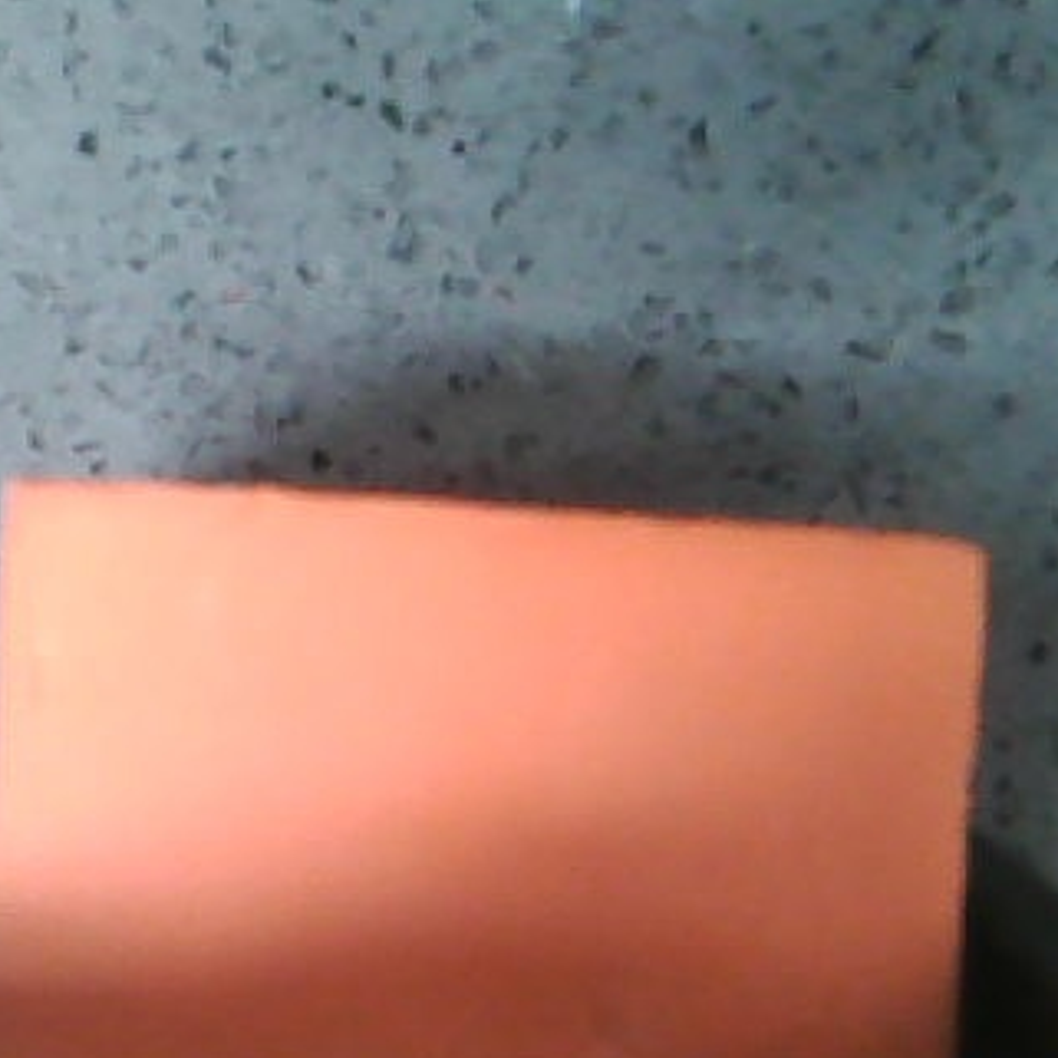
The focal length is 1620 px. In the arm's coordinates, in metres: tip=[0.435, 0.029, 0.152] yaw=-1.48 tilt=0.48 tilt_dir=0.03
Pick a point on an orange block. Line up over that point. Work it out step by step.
Orange block: pixel (472, 917)
Spot straight below the gripper: (390, 931)
Error right in the picture ≈ 0.004 m
Error up in the picture ≈ 0.004 m
Picture right, in the arm's axes = (cos(yaw), sin(yaw)) = (cos(-1.48), sin(-1.48)) = (0.091, -0.996)
Picture up, in the arm's axes = (-sin(yaw), cos(yaw)) = (0.996, 0.091)
Move = error right × picture right + error up × picture up = 0.004 × (0.091, -0.996) + 0.004 × (0.996, 0.091) = (0.004, -0.004) m
New position = tip + move = (0.435, 0.029) + (0.004, -0.004) = (0.439, 0.025) m
Length of the move = √(0.004² + (-0.004)²) = 0.006 m
Lined up to begin with (within 0.02 m)? 0.006 < 0.02, so yes
